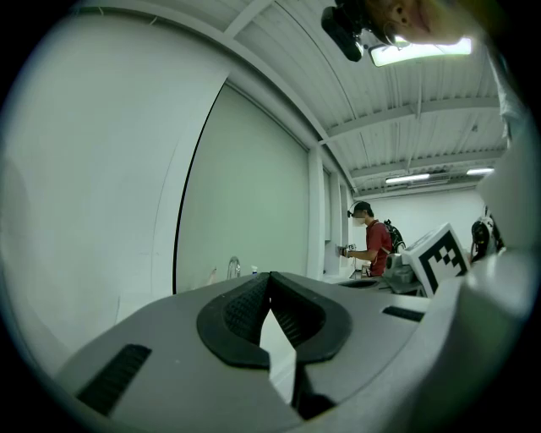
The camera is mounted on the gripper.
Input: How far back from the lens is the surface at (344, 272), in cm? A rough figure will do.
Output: 240 centimetres
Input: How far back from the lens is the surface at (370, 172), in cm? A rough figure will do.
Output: 251 centimetres
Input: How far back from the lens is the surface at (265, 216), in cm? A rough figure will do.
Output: 105 centimetres
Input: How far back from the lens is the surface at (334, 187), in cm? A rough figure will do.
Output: 237 centimetres
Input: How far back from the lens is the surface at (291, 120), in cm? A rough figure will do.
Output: 132 centimetres
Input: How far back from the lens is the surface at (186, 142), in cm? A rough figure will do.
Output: 50 centimetres
